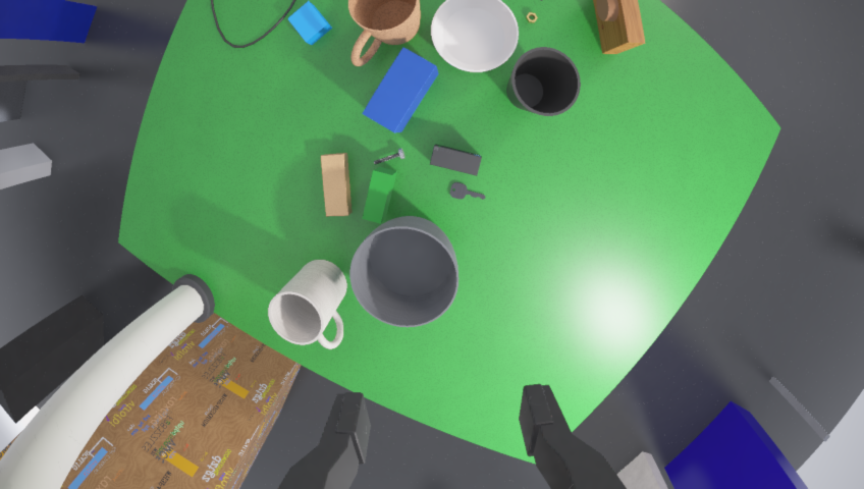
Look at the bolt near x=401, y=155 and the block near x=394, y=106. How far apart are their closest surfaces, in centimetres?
2 centimeters

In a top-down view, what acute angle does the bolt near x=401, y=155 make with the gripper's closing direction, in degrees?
15 degrees

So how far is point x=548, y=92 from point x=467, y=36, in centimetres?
13 centimeters

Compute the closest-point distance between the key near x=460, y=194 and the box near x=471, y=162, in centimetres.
2 centimeters

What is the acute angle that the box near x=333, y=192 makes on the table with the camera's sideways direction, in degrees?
88 degrees

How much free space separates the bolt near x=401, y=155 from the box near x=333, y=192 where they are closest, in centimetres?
4 centimeters

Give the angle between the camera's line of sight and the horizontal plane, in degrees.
72 degrees

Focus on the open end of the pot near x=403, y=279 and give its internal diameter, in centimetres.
13 centimeters

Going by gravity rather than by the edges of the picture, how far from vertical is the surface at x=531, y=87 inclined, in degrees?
90 degrees

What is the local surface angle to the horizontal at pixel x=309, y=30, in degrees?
1 degree

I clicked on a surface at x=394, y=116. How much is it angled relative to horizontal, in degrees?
1 degree

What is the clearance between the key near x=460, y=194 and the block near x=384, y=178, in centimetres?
8 centimeters

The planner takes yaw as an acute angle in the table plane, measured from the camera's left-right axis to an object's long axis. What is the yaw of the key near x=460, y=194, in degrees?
13 degrees

